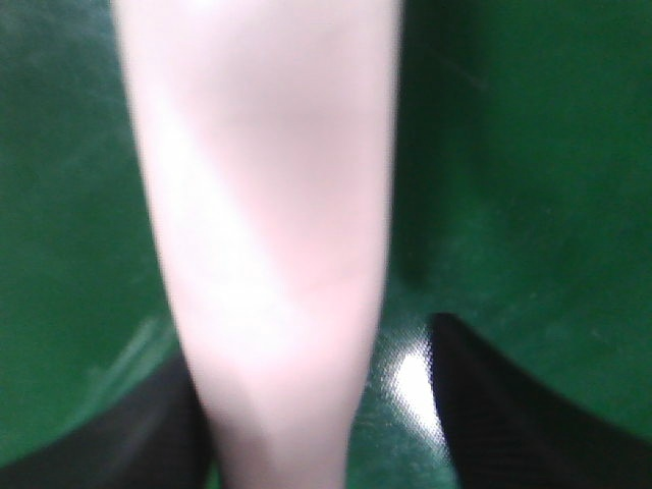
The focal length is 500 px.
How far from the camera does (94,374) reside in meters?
0.168

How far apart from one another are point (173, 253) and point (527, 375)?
0.068 meters

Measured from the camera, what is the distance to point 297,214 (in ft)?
0.260

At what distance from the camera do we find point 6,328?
16.2 cm

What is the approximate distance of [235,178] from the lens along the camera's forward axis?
76mm

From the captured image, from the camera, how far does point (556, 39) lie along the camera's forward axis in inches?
4.98

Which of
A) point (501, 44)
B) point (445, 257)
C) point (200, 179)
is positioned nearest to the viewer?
point (200, 179)

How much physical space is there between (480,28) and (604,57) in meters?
0.032

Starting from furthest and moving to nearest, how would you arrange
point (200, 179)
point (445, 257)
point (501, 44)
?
point (445, 257) > point (501, 44) > point (200, 179)

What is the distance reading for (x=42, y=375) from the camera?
0.552ft

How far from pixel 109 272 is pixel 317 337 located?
0.092 metres

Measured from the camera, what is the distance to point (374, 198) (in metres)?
0.091

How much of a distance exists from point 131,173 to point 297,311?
8.2 cm

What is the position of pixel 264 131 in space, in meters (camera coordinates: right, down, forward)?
(-0.009, -0.014, 0.074)

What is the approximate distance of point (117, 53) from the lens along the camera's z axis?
0.130 meters

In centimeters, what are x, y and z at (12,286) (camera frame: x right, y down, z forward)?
(-9.8, 1.8, 15.6)

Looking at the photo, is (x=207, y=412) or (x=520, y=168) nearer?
(x=207, y=412)

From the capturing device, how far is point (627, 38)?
0.126m

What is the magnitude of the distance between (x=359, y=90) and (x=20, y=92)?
0.343 feet

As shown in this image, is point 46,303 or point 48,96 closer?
point 48,96

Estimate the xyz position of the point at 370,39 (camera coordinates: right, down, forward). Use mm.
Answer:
(7, -31, 81)

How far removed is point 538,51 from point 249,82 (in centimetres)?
8.9
